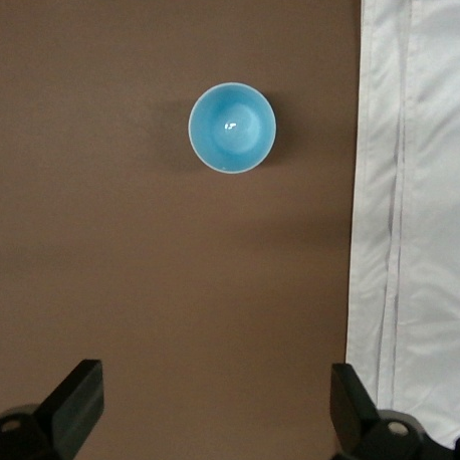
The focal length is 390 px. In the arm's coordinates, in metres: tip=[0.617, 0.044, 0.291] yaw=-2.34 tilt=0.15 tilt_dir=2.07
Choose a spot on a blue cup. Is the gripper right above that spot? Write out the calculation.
Blue cup: at (231, 125)
Where the gripper would land: (243, 231)
Error right in the picture ≈ -0.010 m
Error up in the picture ≈ 0.117 m
Picture right, in the arm's axes = (cos(yaw), sin(yaw)) = (cos(-2.34), sin(-2.34)) = (-0.696, -0.718)
Picture up, in the arm's axes = (-sin(yaw), cos(yaw)) = (0.718, -0.696)
Move = error right × picture right + error up × picture up = -0.010 × (-0.696, -0.718) + 0.117 × (0.718, -0.696) = (0.091, -0.074) m
Goal = tip + move = (0.617, 0.044) + (0.091, -0.074) = (0.708, -0.030) m
Distance to move = √(0.091² + (-0.074)²) = 0.117 m
Lined up (within 0.02 m)? 0.117 ≥ 0.02, so no
